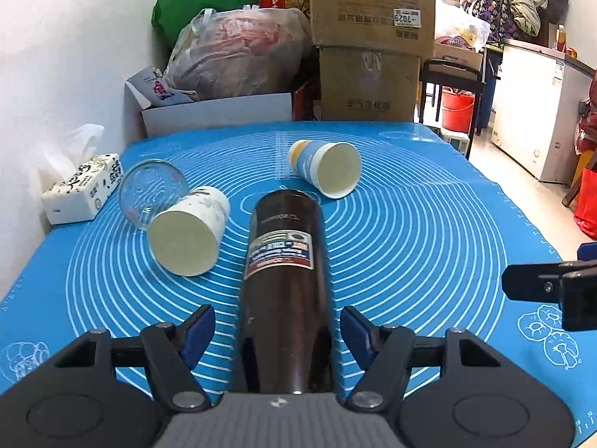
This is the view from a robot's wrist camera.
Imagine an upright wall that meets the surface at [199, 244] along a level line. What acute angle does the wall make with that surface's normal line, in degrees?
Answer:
82 deg.
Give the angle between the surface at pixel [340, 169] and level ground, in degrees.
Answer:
87 deg.
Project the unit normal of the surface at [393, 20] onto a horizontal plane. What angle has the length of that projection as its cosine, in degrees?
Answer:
2 deg.
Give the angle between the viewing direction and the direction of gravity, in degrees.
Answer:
55 deg.
